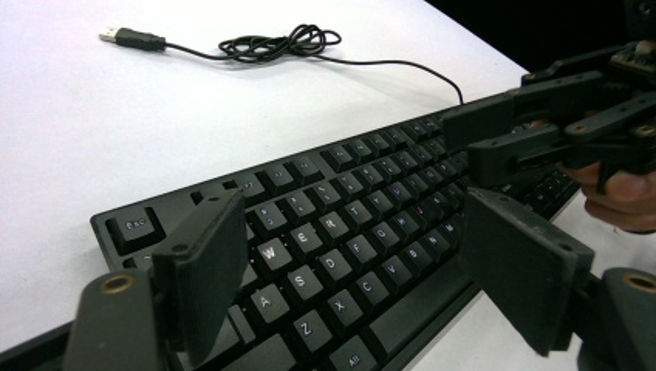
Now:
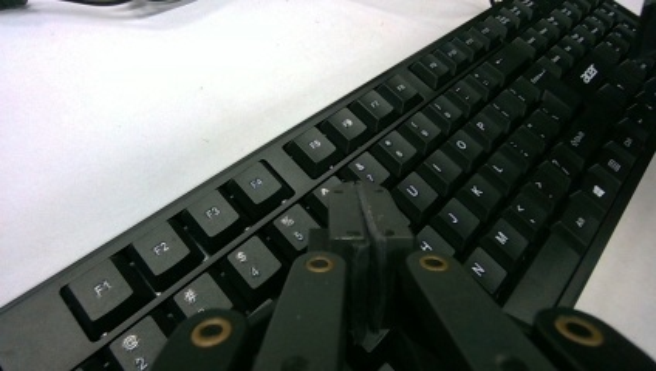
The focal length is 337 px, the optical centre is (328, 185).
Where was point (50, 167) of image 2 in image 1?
[172, 140]
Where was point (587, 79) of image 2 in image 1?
hidden
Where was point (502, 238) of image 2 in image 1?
[449, 227]
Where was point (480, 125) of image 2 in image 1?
[442, 166]
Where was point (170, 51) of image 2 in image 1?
[248, 92]
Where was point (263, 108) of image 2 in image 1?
[304, 136]
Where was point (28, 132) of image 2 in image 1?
[161, 119]
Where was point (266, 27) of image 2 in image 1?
[310, 90]
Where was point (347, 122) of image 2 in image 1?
[360, 147]
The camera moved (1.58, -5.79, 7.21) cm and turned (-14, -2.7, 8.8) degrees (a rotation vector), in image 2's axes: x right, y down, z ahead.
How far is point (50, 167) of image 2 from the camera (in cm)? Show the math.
Same point in image 1: (172, 140)
Lens distortion: small
Without the rotation = (172, 140) rotated by (14, 2.7, -8.8) degrees = (171, 79)
Disparity in x = 171 − 50 = 121 px
Pixels from centre = 171 − 328 = -157 px
Depth = (focal length × move right − pixels from centre × move ahead) / disparity = (337 × 1.58 − (-157) × 7.21) / 121 = (532.46 − (-1131.97)) / 121 = 1664.43 / 121 = 13.8 cm
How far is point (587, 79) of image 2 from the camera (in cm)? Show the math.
Same point in image 1: hidden, so can't triangulate
Estimated depth ≈ 20.5 cm
